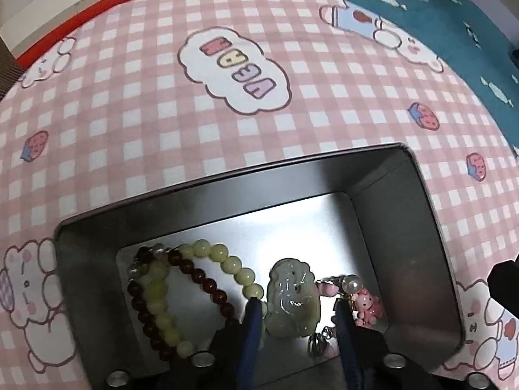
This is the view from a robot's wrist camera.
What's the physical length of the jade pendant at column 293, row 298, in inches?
Around 1.7 in, longest side.
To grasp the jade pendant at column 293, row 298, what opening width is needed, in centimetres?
Somewhere near 2.8 cm.
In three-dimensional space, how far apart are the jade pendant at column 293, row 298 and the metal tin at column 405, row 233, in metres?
Close to 0.066 m.
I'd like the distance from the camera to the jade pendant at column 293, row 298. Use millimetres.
Its depth is about 147 mm.
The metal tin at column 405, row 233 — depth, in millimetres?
The depth is 130 mm.
